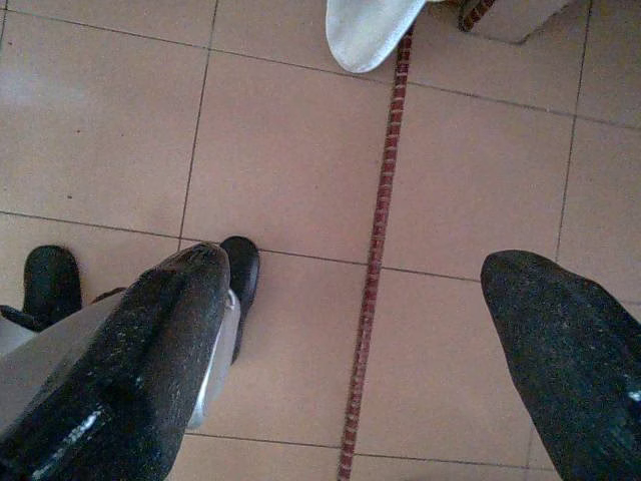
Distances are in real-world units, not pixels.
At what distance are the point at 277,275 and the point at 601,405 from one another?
1.987ft

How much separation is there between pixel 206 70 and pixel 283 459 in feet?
2.091

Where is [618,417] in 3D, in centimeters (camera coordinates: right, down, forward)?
(4.4, 2.7, 5.9)

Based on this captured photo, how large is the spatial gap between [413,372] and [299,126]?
0.446 m

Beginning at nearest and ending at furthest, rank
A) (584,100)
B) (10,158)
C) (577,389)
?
(577,389) < (10,158) < (584,100)

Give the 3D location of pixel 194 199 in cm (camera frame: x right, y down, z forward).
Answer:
(-19.6, -5.6, 63.3)

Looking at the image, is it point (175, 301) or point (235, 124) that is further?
point (235, 124)

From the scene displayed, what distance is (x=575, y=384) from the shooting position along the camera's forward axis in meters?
0.068

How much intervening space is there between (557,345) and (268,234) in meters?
0.590

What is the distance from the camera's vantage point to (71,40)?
1.978 ft

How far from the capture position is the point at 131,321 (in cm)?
6.6

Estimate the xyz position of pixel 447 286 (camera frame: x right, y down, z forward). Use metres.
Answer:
(0.214, 0.085, 0.677)

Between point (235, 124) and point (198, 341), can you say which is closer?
point (198, 341)

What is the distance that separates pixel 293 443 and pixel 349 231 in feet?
1.185

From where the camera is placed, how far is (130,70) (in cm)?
61.1

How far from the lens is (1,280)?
2.020 feet

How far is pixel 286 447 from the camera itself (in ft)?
2.179

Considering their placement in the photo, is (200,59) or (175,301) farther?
(200,59)

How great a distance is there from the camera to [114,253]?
2.060 ft

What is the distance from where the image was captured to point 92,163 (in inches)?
24.07

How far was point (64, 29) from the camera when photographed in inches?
23.69

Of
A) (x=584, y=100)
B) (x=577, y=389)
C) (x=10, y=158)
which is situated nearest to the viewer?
(x=577, y=389)

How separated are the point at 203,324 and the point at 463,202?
65.2cm
